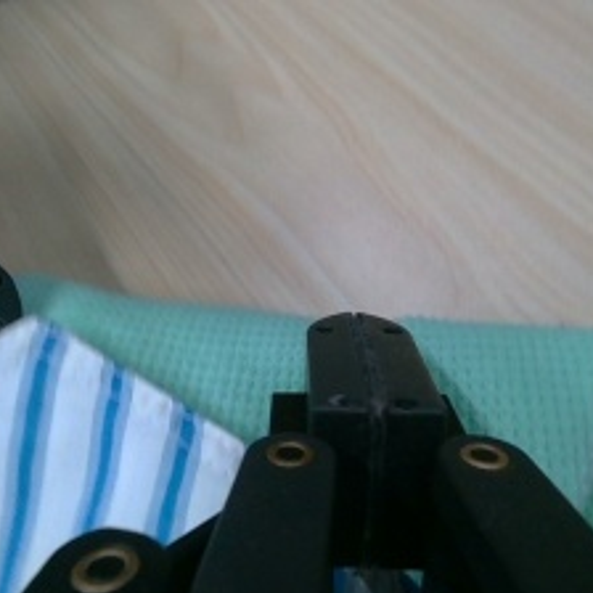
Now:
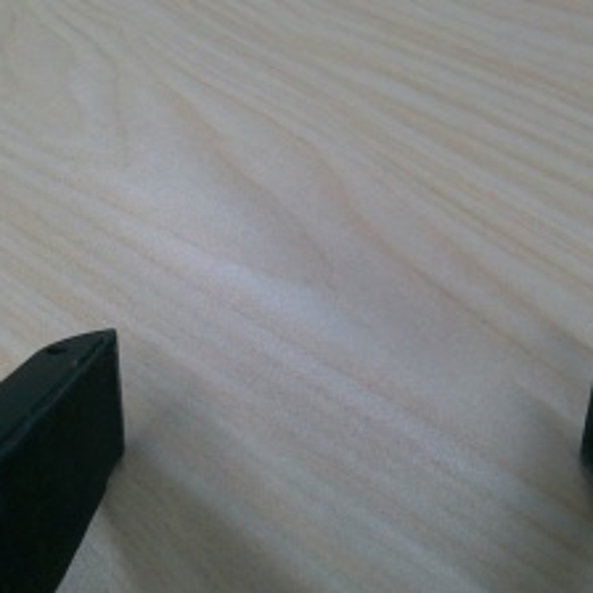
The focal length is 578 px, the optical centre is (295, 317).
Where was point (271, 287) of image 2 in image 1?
out of view
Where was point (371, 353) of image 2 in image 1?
out of view
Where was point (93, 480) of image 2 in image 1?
on the gripper
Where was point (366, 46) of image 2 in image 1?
out of view
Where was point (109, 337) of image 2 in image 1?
on the gripper
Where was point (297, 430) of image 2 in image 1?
out of view
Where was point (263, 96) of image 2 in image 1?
out of view
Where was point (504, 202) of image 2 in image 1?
out of view
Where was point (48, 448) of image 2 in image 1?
on the gripper
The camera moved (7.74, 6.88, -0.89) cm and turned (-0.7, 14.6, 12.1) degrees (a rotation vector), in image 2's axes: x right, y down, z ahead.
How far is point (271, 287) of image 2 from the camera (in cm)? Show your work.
Match in image 1: out of view, so can't triangulate
Estimated depth ~ 11.9 cm
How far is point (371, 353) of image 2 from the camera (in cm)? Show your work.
Match in image 1: out of view, so can't triangulate
Estimated depth ~ 11.3 cm
